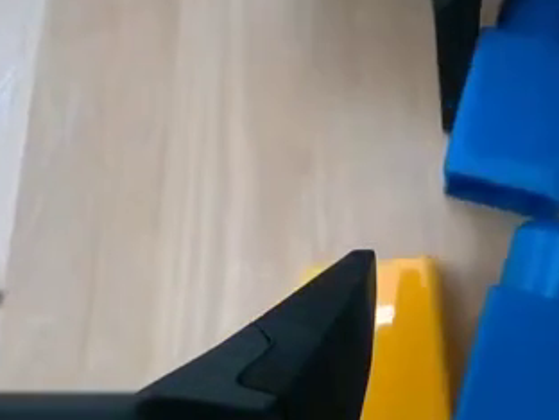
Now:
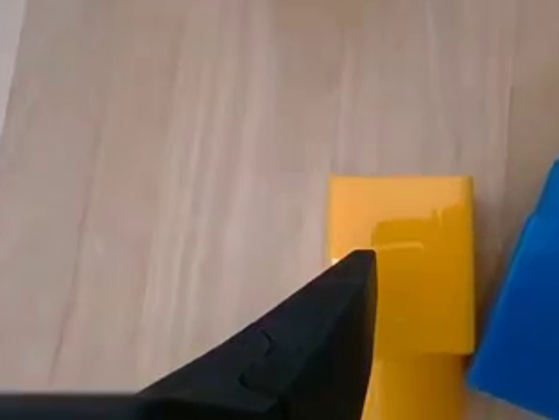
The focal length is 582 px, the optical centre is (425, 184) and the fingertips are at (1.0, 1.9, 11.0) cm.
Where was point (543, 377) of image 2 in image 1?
out of view
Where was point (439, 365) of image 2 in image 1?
out of view
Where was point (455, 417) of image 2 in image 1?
out of view
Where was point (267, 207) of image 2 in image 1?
[256, 296]
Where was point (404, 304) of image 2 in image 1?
[380, 383]
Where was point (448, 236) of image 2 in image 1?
[417, 313]
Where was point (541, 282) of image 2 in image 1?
[511, 343]
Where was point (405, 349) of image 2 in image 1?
out of view
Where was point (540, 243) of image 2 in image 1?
[505, 307]
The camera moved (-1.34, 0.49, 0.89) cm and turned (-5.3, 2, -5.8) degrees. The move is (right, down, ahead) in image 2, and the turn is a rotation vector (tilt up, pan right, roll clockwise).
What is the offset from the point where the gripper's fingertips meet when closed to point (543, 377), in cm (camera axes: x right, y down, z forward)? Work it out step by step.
Match in image 1: out of view, so can't triangulate
Depth by eye ≈ 11.6 cm
Right of the camera = (x − centre x) × depth ÷ focal length = (543 − 425) × 11.6 ÷ 582 = 2.4 cm
Down from the camera = (y − centre y) × depth ÷ focal length = (377 − 184) × 11.6 ÷ 582 = 3.8 cm
Offset = (right, down, depth) − fingertips = (2.4, 3.8, 11.6) − (1.0, 1.9, 11.0) = (1.4, 1.9, 0.6) cm
If I closed now, would that point be between the fingertips? no
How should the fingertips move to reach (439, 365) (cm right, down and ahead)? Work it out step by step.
Match in image 1: out of view, so can't triangulate
Depth by eye ≈ 12.2 cm
Right of the camera = (x − centre x) × depth ÷ focal length = (439 − 425) × 12.2 ÷ 582 = 0.3 cm
Down from the camera = (y − centre y) × depth ÷ focal length = (365 − 184) × 12.2 ÷ 582 = 3.8 cm
Offset = (right, down, depth) − fingertips = (0.3, 3.8, 12.2) − (1.0, 1.9, 11.0) = (-0.7, 1.9, 1.2) cm
If I closed now, would that point be between the fingertips? no
